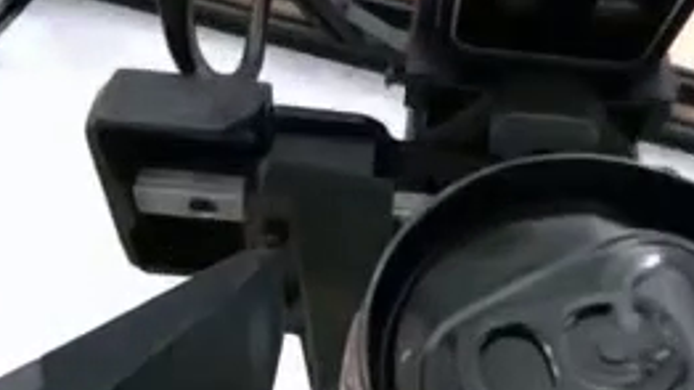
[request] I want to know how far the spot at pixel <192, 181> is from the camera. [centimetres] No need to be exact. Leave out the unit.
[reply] 18
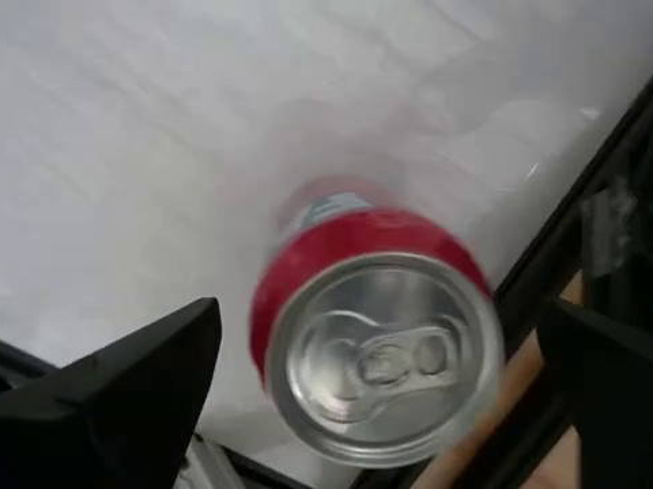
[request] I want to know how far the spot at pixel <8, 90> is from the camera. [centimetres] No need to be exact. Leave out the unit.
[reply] 20
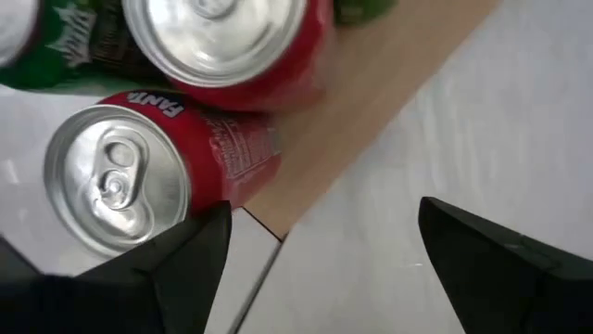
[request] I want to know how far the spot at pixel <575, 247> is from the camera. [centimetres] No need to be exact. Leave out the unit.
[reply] 24
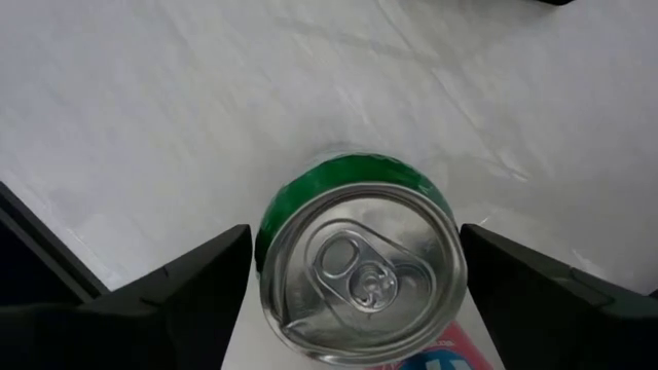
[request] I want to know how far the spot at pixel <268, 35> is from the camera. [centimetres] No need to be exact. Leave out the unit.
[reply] 20
